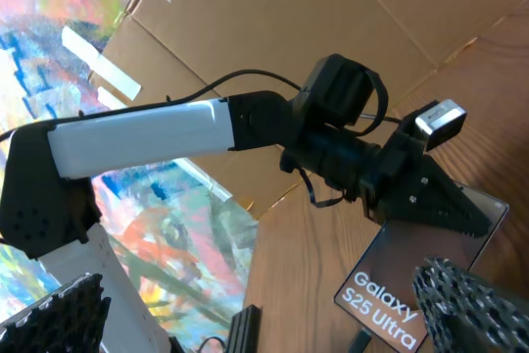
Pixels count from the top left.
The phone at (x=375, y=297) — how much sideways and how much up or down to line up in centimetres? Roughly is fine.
right by 11, then down by 15

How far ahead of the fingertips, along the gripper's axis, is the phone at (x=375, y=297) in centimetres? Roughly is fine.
14

